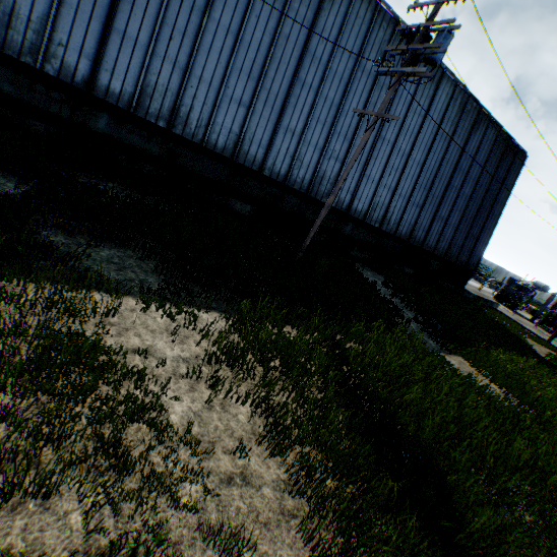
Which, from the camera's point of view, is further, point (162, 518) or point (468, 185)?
point (468, 185)

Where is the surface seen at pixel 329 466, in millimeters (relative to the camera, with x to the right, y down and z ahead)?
(698, 2540, 4599)

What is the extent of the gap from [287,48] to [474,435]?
50.2 feet

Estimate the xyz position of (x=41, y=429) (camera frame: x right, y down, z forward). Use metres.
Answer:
(-2.27, 1.43, 3.16)

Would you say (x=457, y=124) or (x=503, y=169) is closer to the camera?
(x=457, y=124)

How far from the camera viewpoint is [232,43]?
41.2 ft

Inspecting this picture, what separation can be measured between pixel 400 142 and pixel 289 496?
19.0 m

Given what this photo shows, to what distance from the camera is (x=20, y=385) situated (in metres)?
3.40

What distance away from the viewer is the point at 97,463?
334 cm

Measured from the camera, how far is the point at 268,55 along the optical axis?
13.4 metres

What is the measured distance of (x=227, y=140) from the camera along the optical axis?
13.7 m

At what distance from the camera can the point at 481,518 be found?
14.7ft

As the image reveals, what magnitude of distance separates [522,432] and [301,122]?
14.0 m

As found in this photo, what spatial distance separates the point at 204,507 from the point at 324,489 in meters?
1.50

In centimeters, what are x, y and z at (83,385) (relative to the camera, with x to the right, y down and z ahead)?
(-219, 119, 369)

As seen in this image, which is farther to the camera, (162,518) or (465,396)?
(465,396)

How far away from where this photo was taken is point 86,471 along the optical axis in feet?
10.6

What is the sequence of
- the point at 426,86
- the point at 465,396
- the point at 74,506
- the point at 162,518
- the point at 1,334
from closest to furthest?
1. the point at 74,506
2. the point at 162,518
3. the point at 1,334
4. the point at 465,396
5. the point at 426,86

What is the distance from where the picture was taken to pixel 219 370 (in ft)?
16.0

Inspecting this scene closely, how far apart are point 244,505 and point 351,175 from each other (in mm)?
16505

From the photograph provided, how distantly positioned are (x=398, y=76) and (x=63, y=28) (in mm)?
10932

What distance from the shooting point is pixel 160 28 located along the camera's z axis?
445 inches

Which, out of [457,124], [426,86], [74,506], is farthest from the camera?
[457,124]
